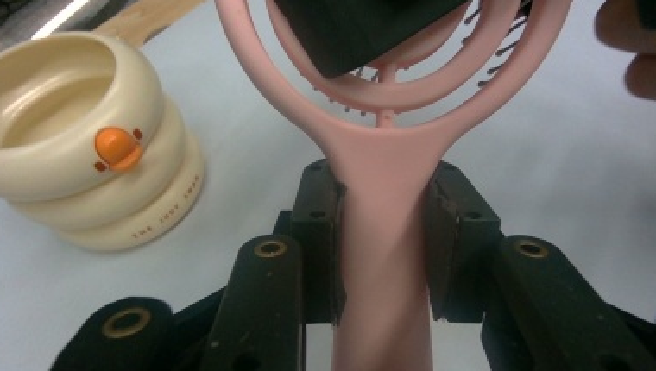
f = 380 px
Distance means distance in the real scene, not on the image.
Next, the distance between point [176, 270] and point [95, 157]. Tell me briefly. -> They're about 9.1 centimetres apart.
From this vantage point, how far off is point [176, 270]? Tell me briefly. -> Estimated at 23.8 centimetres.
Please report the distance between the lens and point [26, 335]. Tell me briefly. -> Roughly 22.6 centimetres from the viewpoint.
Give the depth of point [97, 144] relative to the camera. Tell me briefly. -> The camera is 17.5 centimetres from point [97, 144].
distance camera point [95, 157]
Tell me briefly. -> Roughly 17.6 centimetres.
